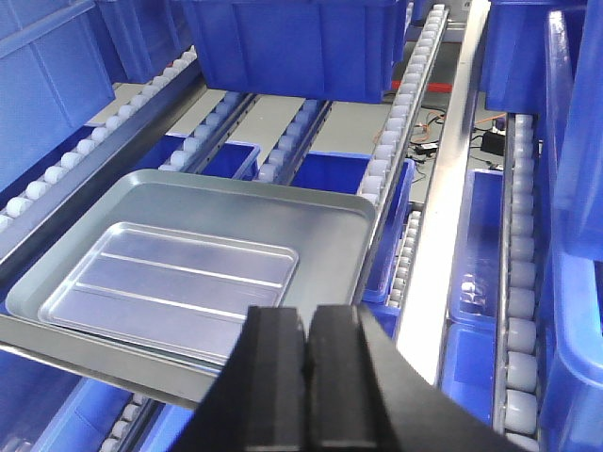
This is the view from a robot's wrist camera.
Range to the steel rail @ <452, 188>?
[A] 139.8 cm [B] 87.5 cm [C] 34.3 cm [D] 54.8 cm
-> [D] 54.8 cm
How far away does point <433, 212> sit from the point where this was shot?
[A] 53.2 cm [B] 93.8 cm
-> [A] 53.2 cm
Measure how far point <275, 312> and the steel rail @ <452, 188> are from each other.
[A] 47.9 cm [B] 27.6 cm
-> [A] 47.9 cm
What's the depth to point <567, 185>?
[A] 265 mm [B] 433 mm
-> [A] 265 mm
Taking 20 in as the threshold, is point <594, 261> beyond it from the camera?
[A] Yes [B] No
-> [B] No
